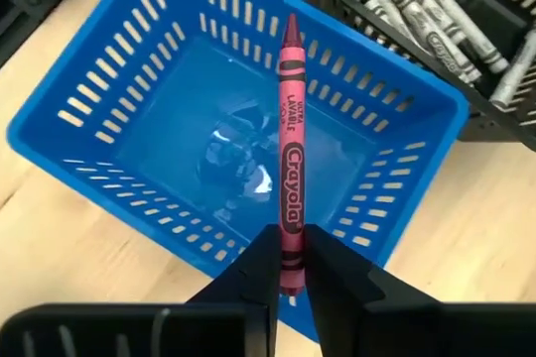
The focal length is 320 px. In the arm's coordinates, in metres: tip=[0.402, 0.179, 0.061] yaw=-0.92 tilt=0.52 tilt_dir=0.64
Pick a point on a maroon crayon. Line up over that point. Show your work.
Maroon crayon: at (290, 178)
Spot straight below the gripper: (283, 233)
Offset right in the image ≈ -0.003 m
Offset up in the image ≈ 0.017 m
Image right, in the arm's axes = (cos(yaw), sin(yaw)) = (cos(-0.92), sin(-0.92)) = (0.606, -0.796)
Image up, in the arm's axes = (-sin(yaw), cos(yaw)) = (0.796, 0.606)
Move = offset right * image right + offset up * image up = -0.003 * (0.606, -0.796) + 0.017 * (0.796, 0.606) = (0.012, 0.013) m
New position = tip + move = (0.402, 0.179) + (0.012, 0.013) = (0.414, 0.192) m
Distance to move = sqrt(0.012^2 + 0.013^2) = 0.018 m
Lined up before the move (within 0.02 m)? 0.018 < 0.02, so yes
